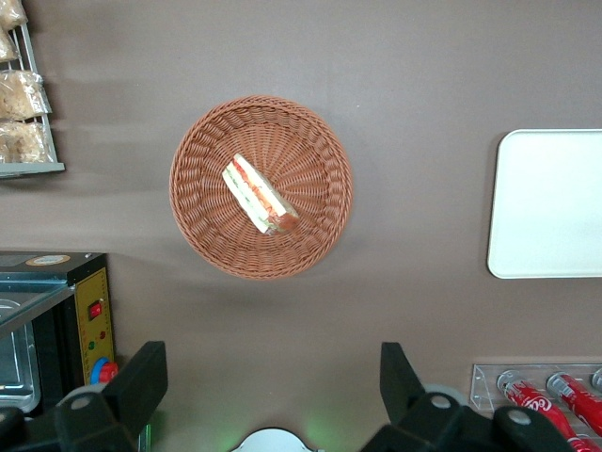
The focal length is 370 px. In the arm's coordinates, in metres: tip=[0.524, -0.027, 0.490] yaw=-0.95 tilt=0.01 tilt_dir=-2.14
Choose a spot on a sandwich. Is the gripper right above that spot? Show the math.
Sandwich: at (261, 196)
Going straight down, the gripper lands at: (293, 220)
Error right in the image ≈ -0.046 m
Error up in the image ≈ 0.038 m
Image right, in the arm's axes = (cos(yaw), sin(yaw)) = (cos(-0.95), sin(-0.95)) = (0.582, -0.813)
Image up, in the arm's axes = (-sin(yaw), cos(yaw)) = (0.813, 0.582)
Move = error right · image right + error up · image up = -0.046 · (0.582, -0.813) + 0.038 · (0.813, 0.582) = (0.004, 0.060) m
Goal = tip + move = (0.524, -0.027) + (0.004, 0.060) = (0.528, 0.033) m
Distance to move = √(0.004² + 0.060²) = 0.060 m
Lined up (within 0.02 m)? 0.060 ≥ 0.02, so no
